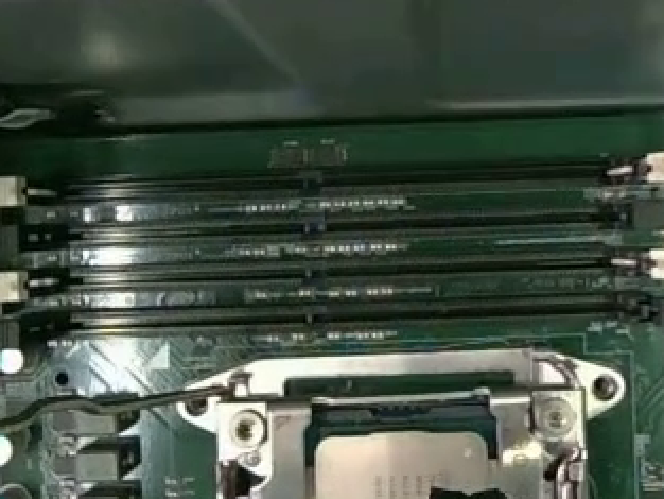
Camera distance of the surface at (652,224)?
17.0 centimetres.
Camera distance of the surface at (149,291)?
20.1 centimetres.
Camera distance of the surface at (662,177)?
17.1 centimetres.
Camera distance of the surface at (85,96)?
18.1 centimetres.
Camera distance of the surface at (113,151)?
20.2 centimetres.
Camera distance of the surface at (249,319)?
19.9 centimetres.
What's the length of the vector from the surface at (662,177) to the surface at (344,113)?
7.2 centimetres.
